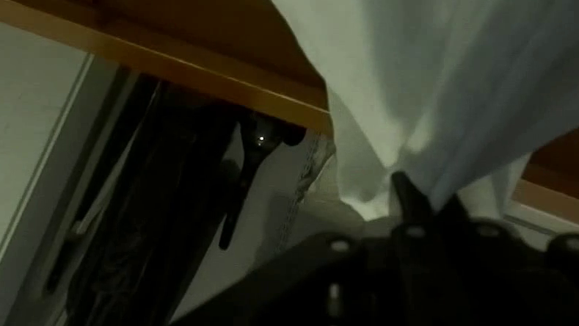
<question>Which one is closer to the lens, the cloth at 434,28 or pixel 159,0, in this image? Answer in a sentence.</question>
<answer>The cloth at 434,28 is closer to the camera.</answer>
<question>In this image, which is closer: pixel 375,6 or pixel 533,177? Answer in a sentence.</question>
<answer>That's pixel 375,6.</answer>
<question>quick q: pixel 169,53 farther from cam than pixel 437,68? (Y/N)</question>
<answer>Y</answer>
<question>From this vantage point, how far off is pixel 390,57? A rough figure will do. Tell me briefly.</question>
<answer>Approximately 156 millimetres.</answer>
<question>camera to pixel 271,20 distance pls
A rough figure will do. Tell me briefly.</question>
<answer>Roughly 354 millimetres from the viewpoint.</answer>
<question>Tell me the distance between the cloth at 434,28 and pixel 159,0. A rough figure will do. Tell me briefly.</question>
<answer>Just about 248 millimetres.</answer>
